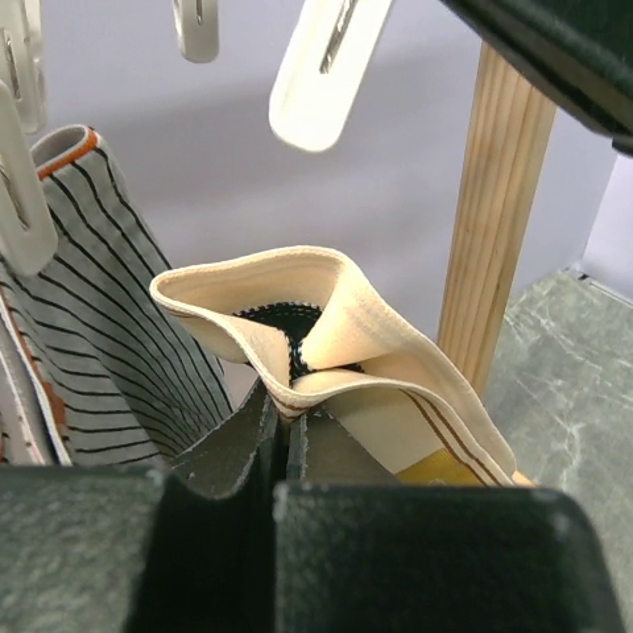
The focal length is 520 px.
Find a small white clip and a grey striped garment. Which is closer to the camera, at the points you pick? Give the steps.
Small white clip: pixel (338, 32), depth ≈ 9.3 cm
Grey striped garment: pixel (129, 392), depth ≈ 17.2 cm
Compare the depths: 9.3 < 17.2
Closer: small white clip
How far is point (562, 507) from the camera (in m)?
0.033
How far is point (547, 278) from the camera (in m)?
0.775
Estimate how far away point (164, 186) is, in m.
0.365
